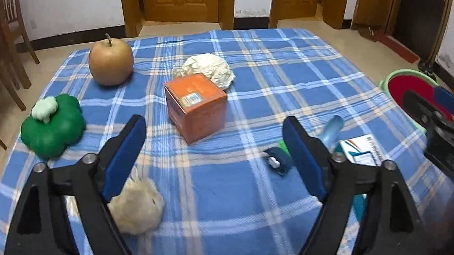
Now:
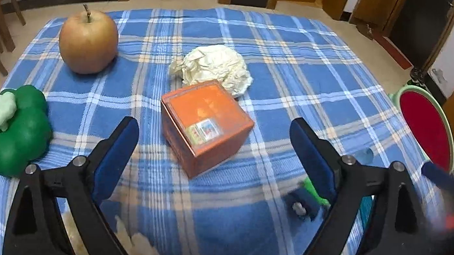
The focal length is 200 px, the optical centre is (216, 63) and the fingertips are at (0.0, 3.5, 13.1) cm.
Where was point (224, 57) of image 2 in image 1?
[210, 60]
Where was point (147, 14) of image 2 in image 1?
[154, 41]
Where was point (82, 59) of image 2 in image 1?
[107, 73]
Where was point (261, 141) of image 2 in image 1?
[243, 118]
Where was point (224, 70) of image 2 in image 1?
[210, 70]
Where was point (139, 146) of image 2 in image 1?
[152, 127]
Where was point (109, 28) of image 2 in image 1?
[126, 50]
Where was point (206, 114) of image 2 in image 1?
[193, 90]
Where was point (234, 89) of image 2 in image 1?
[219, 82]
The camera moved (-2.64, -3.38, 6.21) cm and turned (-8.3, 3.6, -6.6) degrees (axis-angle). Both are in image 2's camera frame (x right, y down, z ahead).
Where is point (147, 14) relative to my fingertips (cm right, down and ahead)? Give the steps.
Match in image 1: (154, 41)
Lens distortion: too large to triangulate
Estimated depth: about 28.1 cm
Right of the camera: about -10.2 cm
Down from the camera: about -7.4 cm
Offset = (right, down, depth) - fingertips = (-10.2, -7.4, 28.1) - (0.0, 3.5, 13.1) = (-10.2, -10.9, 15.0) cm
Is that point where the fingertips would close? no
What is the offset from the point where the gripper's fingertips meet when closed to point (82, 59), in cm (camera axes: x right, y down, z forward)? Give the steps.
Match in image 1: (107, 73)
Lens distortion: noticeable, but triangulation still works here
Corrected for the turn = (107, 73) rotated by (8.3, -3.6, 6.6) degrees = (90, 30)
Shift in y = 30 - 59 = -29 px
Pixels from centre = 30 - 63 = -33 px
Depth = (focal length * move down - pixels from centre * move ahead) / shift = (200 * (-3.38) - (-33) * 6.21) / (-29) = (-676 - (-204.93)) / (-29) = -471.07 / (-29) = 16.2 cm
Right of the camera: about -12.9 cm
Down from the camera: about -0.4 cm
Offset = (right, down, depth) - fingertips = (-12.9, -0.4, 16.2) - (0.0, 3.5, 13.1) = (-12.9, -3.9, 3.1) cm
Is that point where the fingertips would close? no
